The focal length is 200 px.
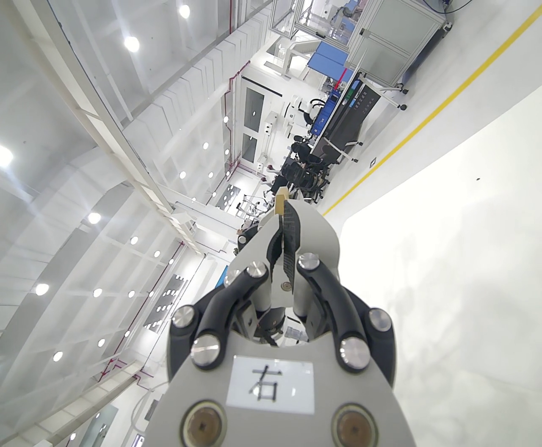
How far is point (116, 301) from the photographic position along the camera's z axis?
5.525m

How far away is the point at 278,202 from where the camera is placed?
15.3cm

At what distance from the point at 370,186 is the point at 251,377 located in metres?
2.922

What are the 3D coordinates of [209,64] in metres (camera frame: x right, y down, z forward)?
(-1.424, -3.518, 4.714)

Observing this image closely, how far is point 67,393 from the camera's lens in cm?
435.8

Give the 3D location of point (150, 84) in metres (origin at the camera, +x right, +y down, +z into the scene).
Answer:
(-2.501, -2.675, 4.115)

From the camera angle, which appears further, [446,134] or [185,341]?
[446,134]

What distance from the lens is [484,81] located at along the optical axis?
131.9 centimetres

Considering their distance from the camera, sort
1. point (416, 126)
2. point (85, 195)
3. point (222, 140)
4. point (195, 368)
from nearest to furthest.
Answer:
point (195, 368) < point (416, 126) < point (85, 195) < point (222, 140)

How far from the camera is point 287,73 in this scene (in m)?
6.123

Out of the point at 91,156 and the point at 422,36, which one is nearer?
the point at 422,36

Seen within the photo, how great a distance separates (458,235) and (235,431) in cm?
37.4

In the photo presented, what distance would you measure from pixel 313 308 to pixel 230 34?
6942mm

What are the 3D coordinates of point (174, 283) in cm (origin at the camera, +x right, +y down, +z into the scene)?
(-341.6, 256.9, 718.6)

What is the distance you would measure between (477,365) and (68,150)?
4.942m

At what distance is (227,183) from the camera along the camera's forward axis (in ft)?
27.028

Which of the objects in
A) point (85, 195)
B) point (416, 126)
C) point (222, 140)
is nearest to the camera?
point (416, 126)

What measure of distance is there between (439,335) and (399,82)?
373.3cm

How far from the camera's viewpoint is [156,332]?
6691 millimetres

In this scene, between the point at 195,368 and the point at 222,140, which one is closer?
the point at 195,368

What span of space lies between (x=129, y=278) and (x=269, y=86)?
719.7 cm

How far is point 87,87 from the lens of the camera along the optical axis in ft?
7.736

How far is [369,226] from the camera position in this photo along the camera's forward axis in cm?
55.2
